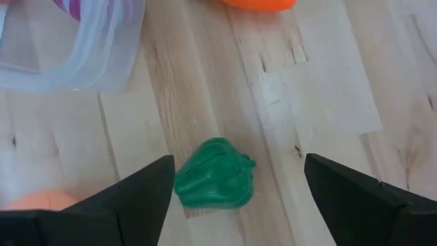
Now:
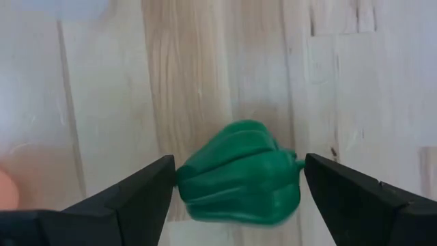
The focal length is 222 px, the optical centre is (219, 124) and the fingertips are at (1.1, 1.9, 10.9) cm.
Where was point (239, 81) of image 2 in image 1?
[221, 111]
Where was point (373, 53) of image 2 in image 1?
[309, 75]
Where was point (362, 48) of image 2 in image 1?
[301, 73]
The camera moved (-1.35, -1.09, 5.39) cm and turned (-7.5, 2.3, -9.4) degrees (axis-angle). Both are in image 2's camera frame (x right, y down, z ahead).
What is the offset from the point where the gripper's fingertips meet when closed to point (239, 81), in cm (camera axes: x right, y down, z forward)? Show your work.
Same point in image 1: (221, 111)
Lens distortion: small
With the camera's turn undone = (221, 111) rotated by (7.5, -2.3, 9.4) degrees = (217, 81)
Parallax in x = 217 - 239 = -22 px
Pixels from centre = 217 - 219 = -2 px
Depth = (focal length × move right - pixels from centre × move ahead) / parallax = (222 × (-1.35) - (-2) × 5.39) / (-22) = (-299.7 - (-10.78)) / (-22) = -288.92 / (-22) = 13.1 cm
Right of the camera = (x - centre x) × depth / focal length = (239 - 219) × 13.1 / 222 = 1.2 cm
Down from the camera = (y - centre y) × depth / focal length = (81 - 124) × 13.1 / 222 = -2.5 cm
Offset = (right, down, depth) - fingertips = (1.2, -2.5, 13.1) - (1.1, 1.9, 10.9) = (0.1, -4.4, 2.2) cm
Between the fingers? no
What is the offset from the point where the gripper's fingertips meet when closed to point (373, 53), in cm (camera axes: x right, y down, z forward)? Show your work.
Same point in image 1: (309, 75)
Lens distortion: small
With the camera's turn undone = (309, 75) rotated by (7.5, -2.3, 9.4) degrees = (311, 60)
Parallax in x = 311 - 373 = -62 px
Pixels from centre = 311 - 219 = 92 px
Depth = (focal length × move right - pixels from centre × move ahead) / parallax = (222 × (-1.35) - 92 × 5.39) / (-62) = (-299.7 - 495.88) / (-62) = -795.58 / (-62) = 12.8 cm
Right of the camera ≈ 9.0 cm
Down from the camera ≈ -4.2 cm
Offset = (right, down, depth) - fingertips = (9.0, -4.2, 12.8) - (1.1, 1.9, 10.9) = (7.9, -6.1, 1.9) cm
Between the fingers? no
